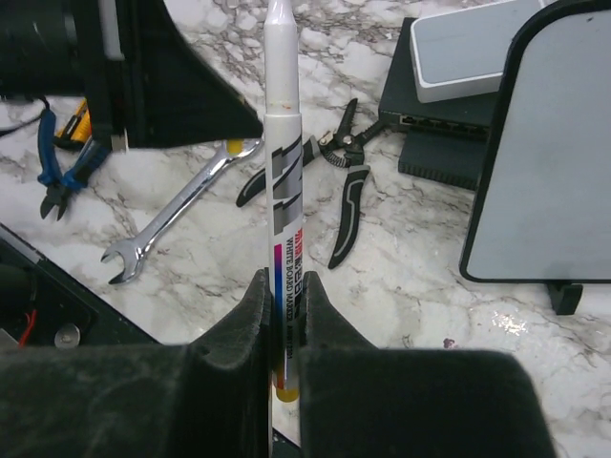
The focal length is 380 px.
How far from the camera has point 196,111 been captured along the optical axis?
0.743 ft

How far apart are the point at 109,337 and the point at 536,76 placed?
0.41 metres

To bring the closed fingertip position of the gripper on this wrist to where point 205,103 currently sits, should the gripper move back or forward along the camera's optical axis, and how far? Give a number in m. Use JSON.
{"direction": "forward", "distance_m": 0.078}

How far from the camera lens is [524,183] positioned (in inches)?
8.38

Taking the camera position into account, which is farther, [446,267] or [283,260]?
[446,267]

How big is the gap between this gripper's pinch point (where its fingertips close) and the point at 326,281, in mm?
202

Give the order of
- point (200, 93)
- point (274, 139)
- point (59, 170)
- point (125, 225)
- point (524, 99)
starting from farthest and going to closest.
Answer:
point (59, 170)
point (125, 225)
point (200, 93)
point (524, 99)
point (274, 139)

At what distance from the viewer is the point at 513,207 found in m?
0.23

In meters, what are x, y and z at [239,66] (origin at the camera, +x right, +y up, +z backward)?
(-0.081, 0.193, -0.434)

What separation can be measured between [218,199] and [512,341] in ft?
0.99

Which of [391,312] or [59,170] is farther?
[59,170]

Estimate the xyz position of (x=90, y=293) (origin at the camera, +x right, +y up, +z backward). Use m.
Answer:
(-0.235, -0.066, -0.400)

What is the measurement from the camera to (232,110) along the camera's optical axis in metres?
0.24

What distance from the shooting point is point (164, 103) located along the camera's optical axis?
0.701ft

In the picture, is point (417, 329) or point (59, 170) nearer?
point (417, 329)

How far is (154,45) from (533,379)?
13.78 inches

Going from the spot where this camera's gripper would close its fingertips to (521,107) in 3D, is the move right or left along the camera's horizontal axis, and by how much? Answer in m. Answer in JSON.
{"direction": "right", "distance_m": 0.107}

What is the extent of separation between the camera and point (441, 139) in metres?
0.33

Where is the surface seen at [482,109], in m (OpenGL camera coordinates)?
(0.143, 0.101, -0.305)

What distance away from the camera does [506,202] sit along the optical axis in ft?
0.74

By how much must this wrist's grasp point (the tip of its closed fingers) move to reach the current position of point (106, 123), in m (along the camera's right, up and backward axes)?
(-0.097, 0.075, -0.040)

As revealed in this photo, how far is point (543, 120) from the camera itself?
0.18m

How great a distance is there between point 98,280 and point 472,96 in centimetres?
40.7

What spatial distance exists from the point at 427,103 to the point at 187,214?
0.851 feet

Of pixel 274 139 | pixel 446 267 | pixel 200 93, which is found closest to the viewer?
pixel 274 139

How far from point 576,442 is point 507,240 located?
0.541 ft

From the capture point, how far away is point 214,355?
0.236 feet
